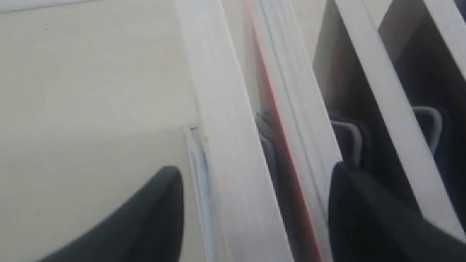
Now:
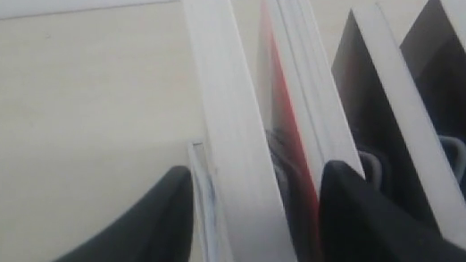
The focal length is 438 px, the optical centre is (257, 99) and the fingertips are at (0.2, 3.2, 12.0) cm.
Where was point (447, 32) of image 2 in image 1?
[422, 12]
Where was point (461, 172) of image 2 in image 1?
[436, 141]
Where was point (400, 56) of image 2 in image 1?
[378, 38]
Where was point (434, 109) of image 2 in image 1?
[411, 86]
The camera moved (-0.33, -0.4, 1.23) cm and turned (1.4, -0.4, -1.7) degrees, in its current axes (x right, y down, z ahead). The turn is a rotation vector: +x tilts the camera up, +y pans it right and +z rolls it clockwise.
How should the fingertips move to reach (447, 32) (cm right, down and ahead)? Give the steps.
Same point in image 1: (422, 12)
Lens distortion: small
With the camera's turn undone = (422, 12) rotated by (-1.4, 0.4, 1.7) degrees = (427, 28)
Parallax in x = 427 - 447 = -20 px
Pixels from centre = 427 - 257 = 170 px
Depth = (focal length × move right - pixels from centre × move ahead) / parallax = (438 × (-0.33) - 170 × 1.23) / (-20) = (-144.54 - 209.1) / (-20) = -353.64 / (-20) = 17.7 cm
Right of the camera = (x - centre x) × depth / focal length = (447 - 257) × 17.7 / 438 = 7.7 cm
Down from the camera = (y - centre y) × depth / focal length = (32 - 99) × 17.7 / 438 = -2.7 cm
Offset = (right, down, depth) - fingertips = (7.7, -2.7, 17.7) - (0.2, 3.2, 12.0) = (7.5, -5.9, 5.7) cm
Between the fingers? no
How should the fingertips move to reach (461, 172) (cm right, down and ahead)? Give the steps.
Same point in image 1: (436, 141)
Lens distortion: small
With the camera's turn undone = (436, 141) rotated by (-1.4, 0.4, 1.7) degrees = (439, 157)
Parallax in x = 439 - 461 = -22 px
Pixels from centre = 439 - 257 = 182 px
Depth = (focal length × move right - pixels from centre × move ahead) / parallax = (438 × (-0.33) - 182 × 1.23) / (-22) = (-144.54 - 223.86) / (-22) = -368.4 / (-22) = 16.7 cm
Right of the camera = (x - centre x) × depth / focal length = (461 - 257) × 16.7 / 438 = 7.8 cm
Down from the camera = (y - centre y) × depth / focal length = (172 - 99) × 16.7 / 438 = 2.8 cm
Offset = (right, down, depth) - fingertips = (7.8, 2.8, 16.7) - (0.2, 3.2, 12.0) = (7.6, -0.4, 4.7) cm
Between the fingers? no
